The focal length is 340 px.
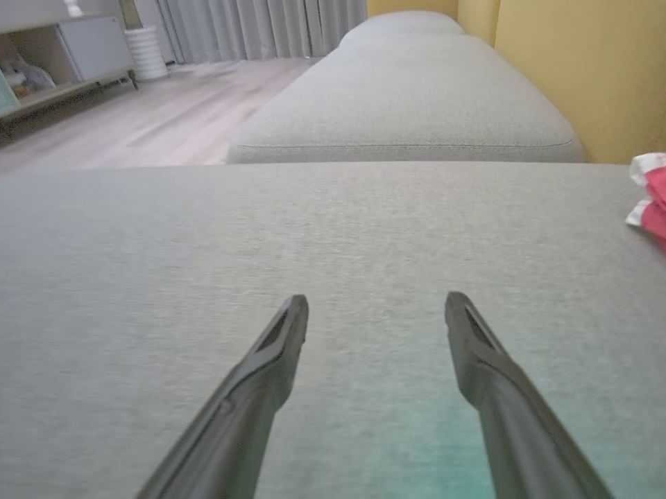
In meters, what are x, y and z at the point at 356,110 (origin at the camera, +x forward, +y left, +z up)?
(0.550, -0.039, 0.216)

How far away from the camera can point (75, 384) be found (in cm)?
15.4

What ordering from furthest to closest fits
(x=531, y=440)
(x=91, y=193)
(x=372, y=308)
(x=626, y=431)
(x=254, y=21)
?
1. (x=254, y=21)
2. (x=91, y=193)
3. (x=372, y=308)
4. (x=626, y=431)
5. (x=531, y=440)

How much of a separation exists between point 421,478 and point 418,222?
15.6 cm

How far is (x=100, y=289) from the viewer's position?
20.4 cm

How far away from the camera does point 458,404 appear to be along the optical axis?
0.407 feet

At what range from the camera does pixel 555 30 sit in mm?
661

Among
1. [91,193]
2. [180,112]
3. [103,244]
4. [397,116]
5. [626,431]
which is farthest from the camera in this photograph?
[180,112]

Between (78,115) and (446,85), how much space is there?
2518 millimetres

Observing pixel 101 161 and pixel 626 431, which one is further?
pixel 101 161

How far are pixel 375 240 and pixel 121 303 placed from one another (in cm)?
14.5

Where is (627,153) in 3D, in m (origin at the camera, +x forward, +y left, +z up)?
(0.422, -0.395, 0.131)

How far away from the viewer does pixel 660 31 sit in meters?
0.360

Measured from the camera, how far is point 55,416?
0.143m

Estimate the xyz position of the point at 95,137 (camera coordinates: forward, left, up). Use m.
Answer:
(1.880, 1.195, 0.563)

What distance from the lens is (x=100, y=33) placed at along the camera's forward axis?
242.7cm

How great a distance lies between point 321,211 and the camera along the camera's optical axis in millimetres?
250

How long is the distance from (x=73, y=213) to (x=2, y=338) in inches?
5.49

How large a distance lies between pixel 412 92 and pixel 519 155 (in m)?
0.214

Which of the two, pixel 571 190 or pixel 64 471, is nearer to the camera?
pixel 64 471

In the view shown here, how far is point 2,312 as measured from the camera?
0.654 feet

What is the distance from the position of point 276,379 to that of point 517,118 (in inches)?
21.50
